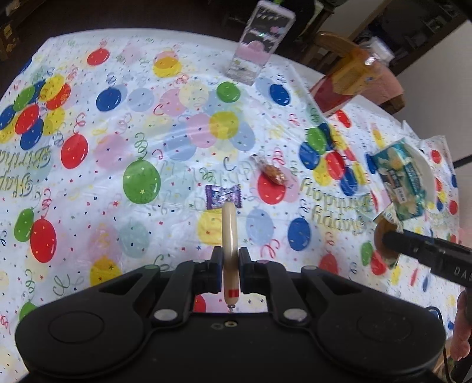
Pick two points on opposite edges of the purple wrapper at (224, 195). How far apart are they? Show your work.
True size ≈ 4.3 cm
Edge pixels: (206, 197), (240, 195)
Size in the image = √((240 − 206)² + (197 − 195)²) = 34 px
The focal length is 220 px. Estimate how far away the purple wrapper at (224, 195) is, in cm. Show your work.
Depth = focal length × true size / size in the image = 220 × 4.3 / 34 = 27.8 cm
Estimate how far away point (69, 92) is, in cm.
23.1
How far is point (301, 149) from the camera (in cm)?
32.7
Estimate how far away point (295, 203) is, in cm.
29.8
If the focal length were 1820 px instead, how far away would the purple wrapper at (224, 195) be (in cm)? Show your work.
Depth = focal length × true size / size in the image = 1820 × 4.3 / 34 = 230.2 cm
